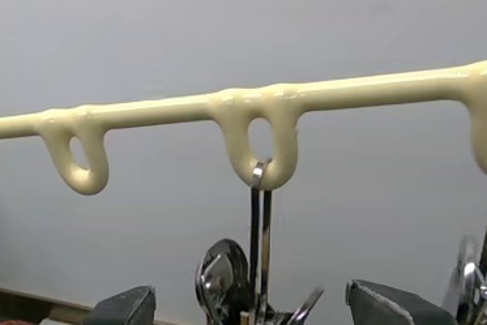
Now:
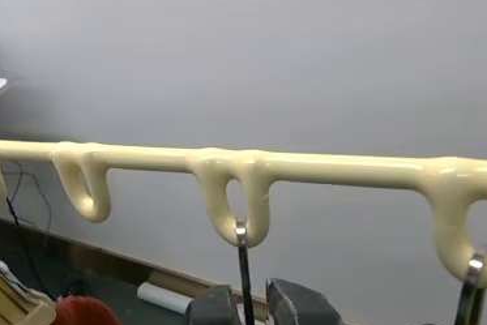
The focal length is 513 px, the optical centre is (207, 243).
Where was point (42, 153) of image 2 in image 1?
moved
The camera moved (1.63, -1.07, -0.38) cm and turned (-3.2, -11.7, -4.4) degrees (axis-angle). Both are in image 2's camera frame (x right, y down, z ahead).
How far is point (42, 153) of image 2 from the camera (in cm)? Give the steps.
Same point in image 1: it moved, so can't triangulate
Depth by eye ≈ 12.4 cm
